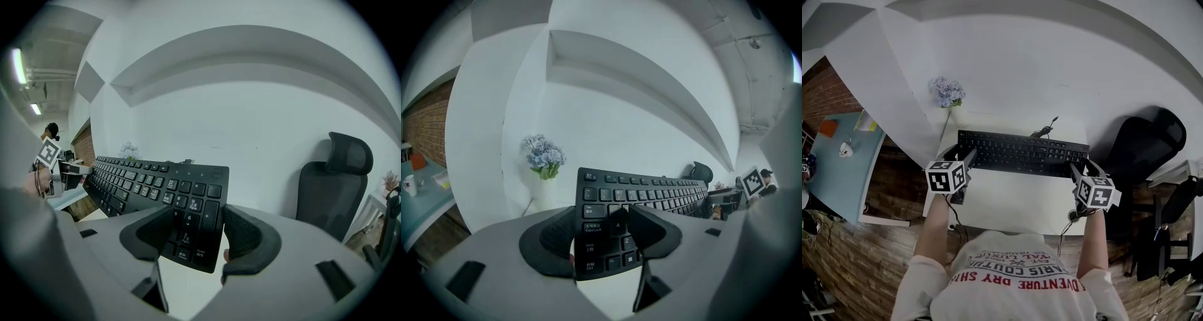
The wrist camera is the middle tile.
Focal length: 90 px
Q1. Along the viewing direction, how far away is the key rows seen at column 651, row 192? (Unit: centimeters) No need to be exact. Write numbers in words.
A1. eleven centimetres

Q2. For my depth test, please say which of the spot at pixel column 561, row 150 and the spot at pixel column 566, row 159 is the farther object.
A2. the spot at pixel column 566, row 159

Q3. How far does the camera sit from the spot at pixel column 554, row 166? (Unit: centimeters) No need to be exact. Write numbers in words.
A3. twenty-nine centimetres

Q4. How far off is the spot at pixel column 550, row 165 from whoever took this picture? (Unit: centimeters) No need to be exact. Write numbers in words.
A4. twenty-seven centimetres

